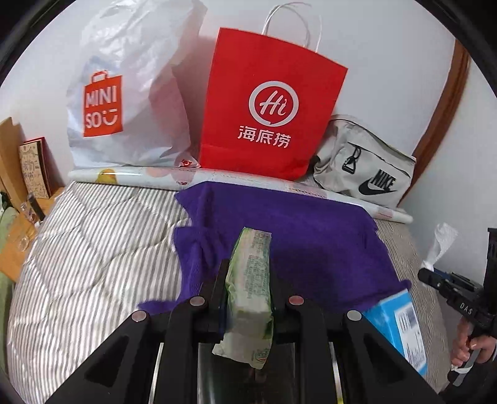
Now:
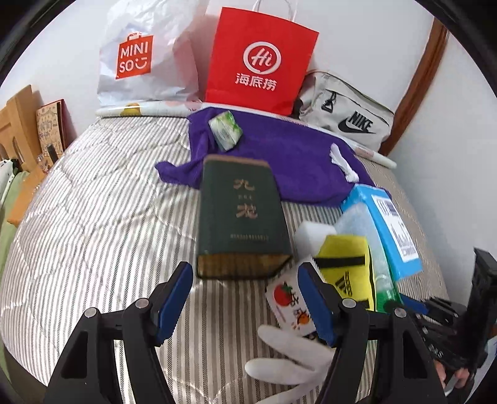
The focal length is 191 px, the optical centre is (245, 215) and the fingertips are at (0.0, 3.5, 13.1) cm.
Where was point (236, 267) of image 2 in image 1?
out of view
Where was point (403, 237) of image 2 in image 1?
[416, 350]
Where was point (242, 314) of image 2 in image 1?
out of view
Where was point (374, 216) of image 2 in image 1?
[393, 341]
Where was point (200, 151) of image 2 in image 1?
[192, 280]
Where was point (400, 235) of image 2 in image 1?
[414, 350]
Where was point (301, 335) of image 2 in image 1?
out of view
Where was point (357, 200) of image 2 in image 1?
[379, 321]
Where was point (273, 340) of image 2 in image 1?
out of view
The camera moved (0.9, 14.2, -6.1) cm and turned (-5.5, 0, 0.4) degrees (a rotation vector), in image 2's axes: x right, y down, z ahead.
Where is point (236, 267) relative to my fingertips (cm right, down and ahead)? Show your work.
In image 1: out of view, so can't triangulate
Estimated depth ≈ 16.0 cm
Right of the camera ≈ -0.7 cm
Down from the camera ≈ 4.5 cm
Offset = (right, down, depth) − fingertips = (-0.7, 4.5, 16.0) − (0.0, 3.5, 13.1) = (-0.7, 1.0, 2.9) cm
If I closed now, would that point be between the fingertips? no
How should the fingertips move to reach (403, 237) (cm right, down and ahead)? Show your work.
In image 1: (416, 350)
Lens distortion: too large to triangulate
Estimated depth ≈ 20.9 cm
Right of the camera ≈ 23.4 cm
Down from the camera ≈ 3.3 cm
Offset = (right, down, depth) − fingertips = (23.4, 3.3, 20.9) − (0.0, 3.5, 13.1) = (23.4, -0.2, 7.8) cm
If I closed now, would that point be between the fingertips? no
